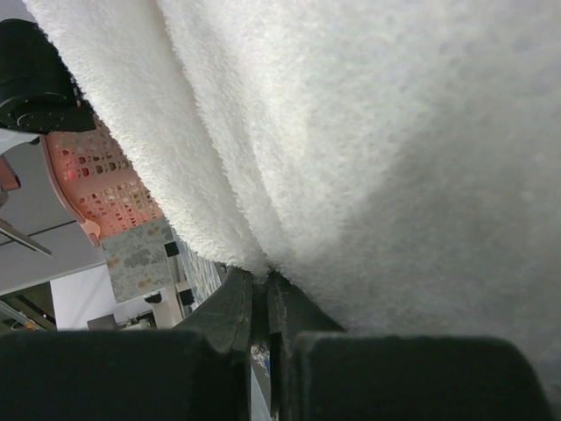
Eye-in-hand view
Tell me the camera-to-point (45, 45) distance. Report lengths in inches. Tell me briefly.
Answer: Close to 12.1 inches.
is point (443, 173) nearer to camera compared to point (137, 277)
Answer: yes
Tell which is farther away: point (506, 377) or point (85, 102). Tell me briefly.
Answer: Point (85, 102) is deeper.
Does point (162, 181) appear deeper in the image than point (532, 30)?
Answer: yes
